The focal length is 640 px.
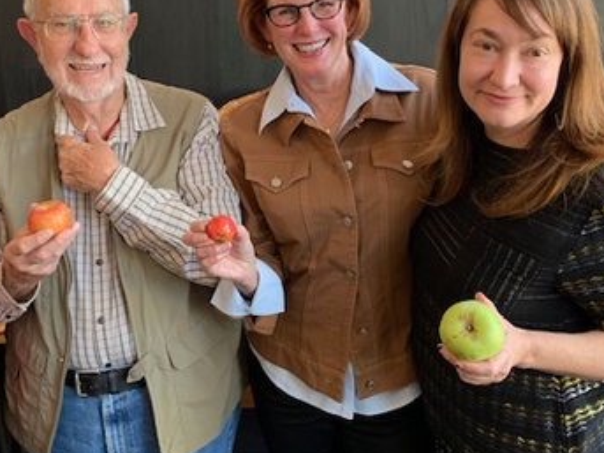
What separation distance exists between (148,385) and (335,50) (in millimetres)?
861

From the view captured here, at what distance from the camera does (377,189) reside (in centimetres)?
150

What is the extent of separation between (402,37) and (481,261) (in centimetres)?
194

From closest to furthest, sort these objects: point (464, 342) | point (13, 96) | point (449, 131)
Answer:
point (464, 342) < point (449, 131) < point (13, 96)

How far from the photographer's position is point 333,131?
153 cm

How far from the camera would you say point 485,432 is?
1.38 meters

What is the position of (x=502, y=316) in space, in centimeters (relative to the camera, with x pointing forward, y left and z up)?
(129, -38, -17)

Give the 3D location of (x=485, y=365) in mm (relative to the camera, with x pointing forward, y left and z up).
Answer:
(1162, -309, -236)

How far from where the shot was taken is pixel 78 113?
1.39 m

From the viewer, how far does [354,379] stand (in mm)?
1553

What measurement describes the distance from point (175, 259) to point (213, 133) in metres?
0.33

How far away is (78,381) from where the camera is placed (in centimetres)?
139

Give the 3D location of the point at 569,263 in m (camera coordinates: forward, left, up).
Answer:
(1.23, -0.48, -0.06)

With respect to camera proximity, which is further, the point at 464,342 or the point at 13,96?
the point at 13,96

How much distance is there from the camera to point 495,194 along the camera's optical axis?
4.33 feet

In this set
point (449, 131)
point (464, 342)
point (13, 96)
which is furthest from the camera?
point (13, 96)

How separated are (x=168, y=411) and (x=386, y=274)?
1.93ft

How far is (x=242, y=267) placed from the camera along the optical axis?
4.55 feet

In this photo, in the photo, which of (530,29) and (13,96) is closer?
(530,29)

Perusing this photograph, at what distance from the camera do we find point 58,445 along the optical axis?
4.72 ft

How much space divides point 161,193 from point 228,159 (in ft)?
0.99

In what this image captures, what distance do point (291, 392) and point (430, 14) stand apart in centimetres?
203

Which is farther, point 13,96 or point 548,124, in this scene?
point 13,96
